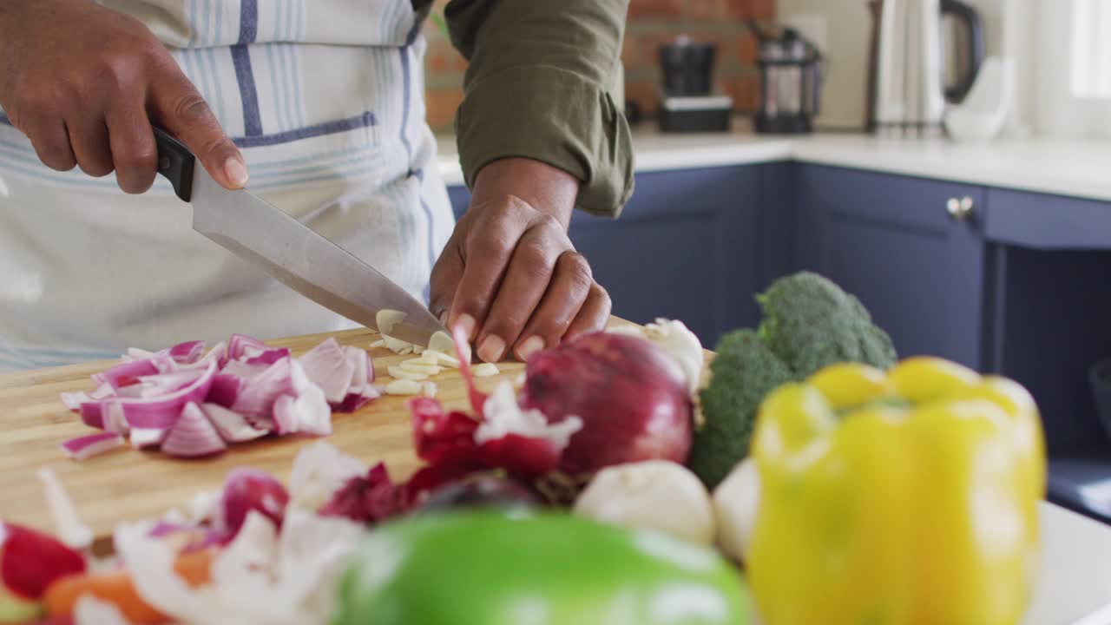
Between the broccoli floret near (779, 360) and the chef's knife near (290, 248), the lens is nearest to the broccoli floret.
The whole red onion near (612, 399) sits 0.690 m from the camera.
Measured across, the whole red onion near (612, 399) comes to 0.071 m.
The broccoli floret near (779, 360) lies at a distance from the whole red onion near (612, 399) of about 0.072 m.
